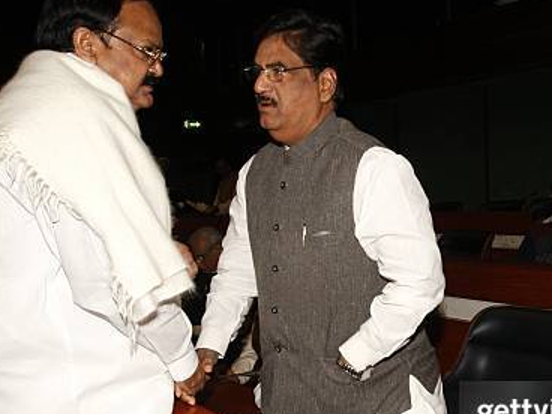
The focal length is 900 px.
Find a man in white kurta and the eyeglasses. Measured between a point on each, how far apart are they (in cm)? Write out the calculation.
Man in white kurta: pixel (360, 231), depth ≈ 187.6 cm
Eyeglasses: pixel (270, 71), depth ≈ 189.2 cm
Gap across the image ≈ 38.9 cm
Depth gap = 189.2 - 187.6 = 1.6 cm
Distance = √(gap across the image² + depth gap²) = √(38.9² + 1.6²) = 38.9 cm
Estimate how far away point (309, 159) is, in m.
1.940
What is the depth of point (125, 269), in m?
1.480
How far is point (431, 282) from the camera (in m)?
1.857
